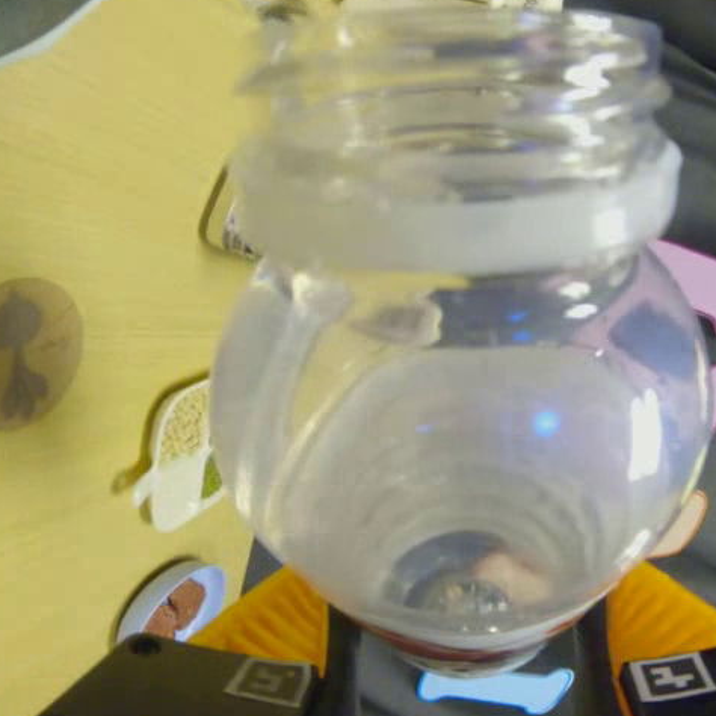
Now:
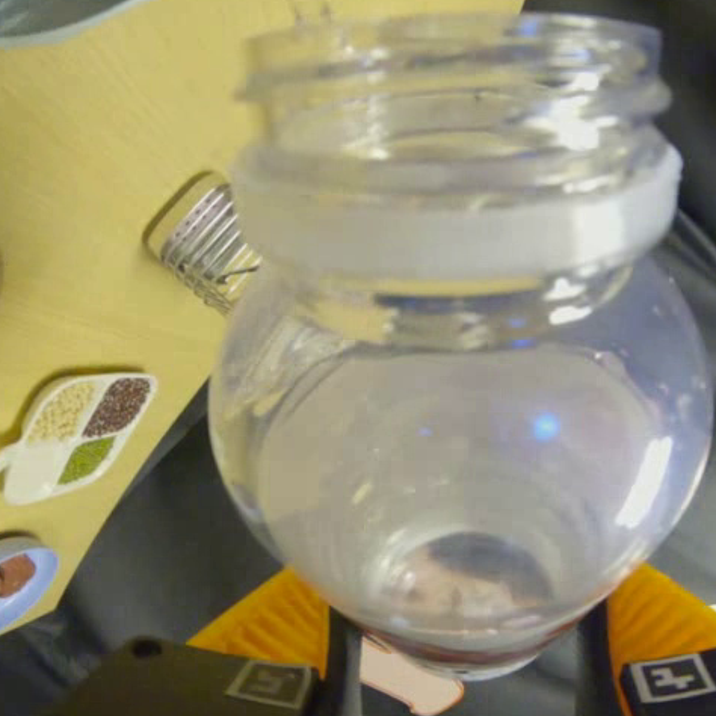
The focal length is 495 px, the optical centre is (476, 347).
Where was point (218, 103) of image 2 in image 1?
[222, 95]
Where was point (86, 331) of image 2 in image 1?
[180, 342]
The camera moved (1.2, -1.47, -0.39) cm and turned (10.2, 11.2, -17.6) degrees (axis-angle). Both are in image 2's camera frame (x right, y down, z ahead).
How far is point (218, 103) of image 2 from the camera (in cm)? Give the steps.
Match in image 1: (222, 95)
Lens distortion: too large to triangulate
Depth ~ 24.9 cm
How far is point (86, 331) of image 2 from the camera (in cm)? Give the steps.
Match in image 1: (180, 342)
Lens distortion: too large to triangulate
Depth ~ 27.8 cm
